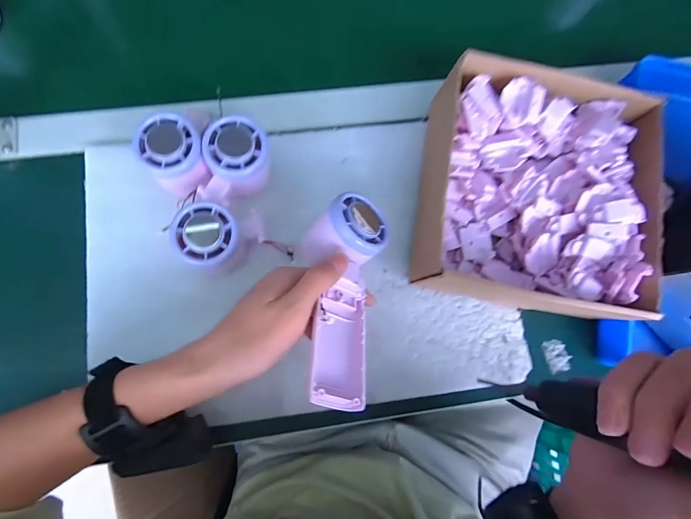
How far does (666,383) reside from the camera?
156mm

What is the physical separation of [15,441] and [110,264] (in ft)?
0.552

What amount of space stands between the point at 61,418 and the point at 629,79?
2.006ft

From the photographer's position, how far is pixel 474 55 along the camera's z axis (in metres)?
0.329

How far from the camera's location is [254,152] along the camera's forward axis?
306 mm

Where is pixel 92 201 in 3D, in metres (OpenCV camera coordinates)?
(-0.247, -0.056, 0.332)

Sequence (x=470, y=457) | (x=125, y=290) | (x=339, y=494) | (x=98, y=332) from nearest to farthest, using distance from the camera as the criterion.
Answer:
(x=98, y=332), (x=125, y=290), (x=339, y=494), (x=470, y=457)

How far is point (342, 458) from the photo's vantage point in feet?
1.440

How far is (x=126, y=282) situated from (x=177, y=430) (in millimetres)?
171

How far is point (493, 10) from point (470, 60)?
294 millimetres

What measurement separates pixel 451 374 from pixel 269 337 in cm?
19.6

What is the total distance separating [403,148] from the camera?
1.268ft

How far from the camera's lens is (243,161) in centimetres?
30.2

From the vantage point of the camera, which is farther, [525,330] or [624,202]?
[525,330]

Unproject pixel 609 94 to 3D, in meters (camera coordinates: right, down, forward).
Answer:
(0.244, -0.152, 0.363)

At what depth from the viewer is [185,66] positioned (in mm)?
749

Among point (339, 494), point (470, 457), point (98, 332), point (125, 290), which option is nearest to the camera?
point (98, 332)

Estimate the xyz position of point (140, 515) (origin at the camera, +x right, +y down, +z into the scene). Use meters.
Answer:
(-0.234, 0.292, 0.373)

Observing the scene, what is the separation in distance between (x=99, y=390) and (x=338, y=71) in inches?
23.56

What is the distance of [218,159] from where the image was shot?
0.301 metres

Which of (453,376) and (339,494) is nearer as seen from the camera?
(453,376)

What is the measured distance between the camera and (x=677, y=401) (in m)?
0.148

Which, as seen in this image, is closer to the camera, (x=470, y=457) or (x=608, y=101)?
(x=608, y=101)
